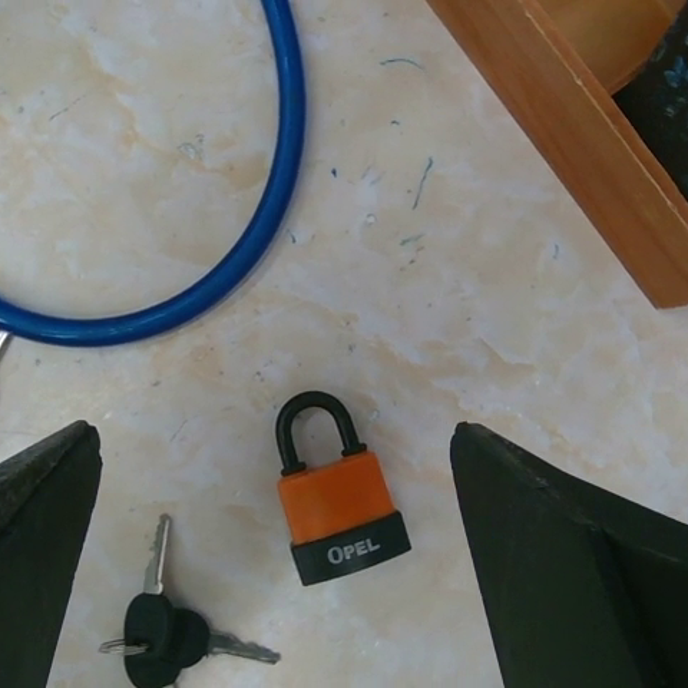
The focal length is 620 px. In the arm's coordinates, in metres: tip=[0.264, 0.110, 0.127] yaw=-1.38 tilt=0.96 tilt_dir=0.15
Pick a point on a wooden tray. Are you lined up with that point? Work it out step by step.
Wooden tray: pixel (556, 50)
Where the gripper would land, going straight down: (268, 421)
Gap right in the image ≈ 0.104 m
Gap up in the image ≈ 0.138 m
Image right, in the arm's axes = (cos(yaw), sin(yaw)) = (cos(-1.38), sin(-1.38)) = (0.190, -0.982)
Image up, in the arm's axes = (-sin(yaw), cos(yaw)) = (0.982, 0.190)
Move = gap right × image right + gap up × image up = 0.104 × (0.190, -0.982) + 0.138 × (0.982, 0.190) = (0.155, -0.076) m
Goal = tip + move = (0.264, 0.110) + (0.155, -0.076) = (0.419, 0.034) m
Length of the move = √(0.155² + (-0.076)²) = 0.173 m
Lined up (within 0.02 m)? 0.173 ≥ 0.02, so no
